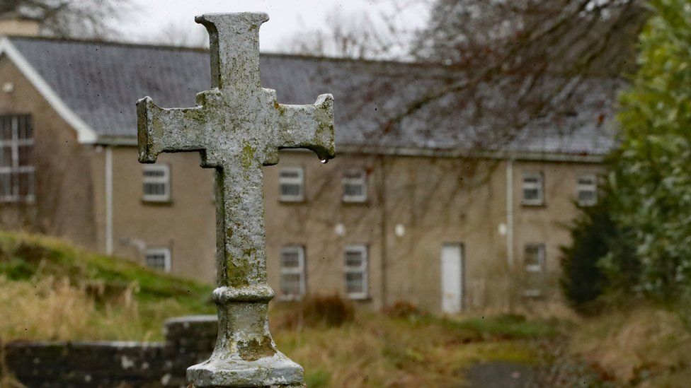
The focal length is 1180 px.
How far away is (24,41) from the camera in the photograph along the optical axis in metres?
31.2

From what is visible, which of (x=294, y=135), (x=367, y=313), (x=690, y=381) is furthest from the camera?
(x=367, y=313)

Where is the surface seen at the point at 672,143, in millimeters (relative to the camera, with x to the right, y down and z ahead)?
(2806, -438, 10125)

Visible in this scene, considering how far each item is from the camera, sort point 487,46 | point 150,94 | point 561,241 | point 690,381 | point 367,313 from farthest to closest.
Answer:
point 561,241 → point 150,94 → point 367,313 → point 487,46 → point 690,381

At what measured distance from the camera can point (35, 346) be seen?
11.2 m

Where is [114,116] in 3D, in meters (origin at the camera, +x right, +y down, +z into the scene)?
(-5.87, -1.98, 29.92)

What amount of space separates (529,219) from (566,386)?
2213 cm

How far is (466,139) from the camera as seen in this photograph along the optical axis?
14945 millimetres

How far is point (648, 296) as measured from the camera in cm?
1583

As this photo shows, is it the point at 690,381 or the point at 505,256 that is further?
the point at 505,256

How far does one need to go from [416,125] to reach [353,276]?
4648mm

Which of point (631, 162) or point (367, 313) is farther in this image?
point (367, 313)

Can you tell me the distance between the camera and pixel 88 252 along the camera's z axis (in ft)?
67.7

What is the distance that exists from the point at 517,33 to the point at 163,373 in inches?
244

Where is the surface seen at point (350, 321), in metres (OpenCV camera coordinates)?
(0.06, 1.76, 16.23)

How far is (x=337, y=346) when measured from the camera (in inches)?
532

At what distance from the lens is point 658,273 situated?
44.5 feet

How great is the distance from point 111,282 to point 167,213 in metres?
15.0

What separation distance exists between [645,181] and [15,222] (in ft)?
67.0

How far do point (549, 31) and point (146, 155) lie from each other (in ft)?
34.9

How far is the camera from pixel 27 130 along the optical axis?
103 feet

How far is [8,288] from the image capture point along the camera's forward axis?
44.9 ft
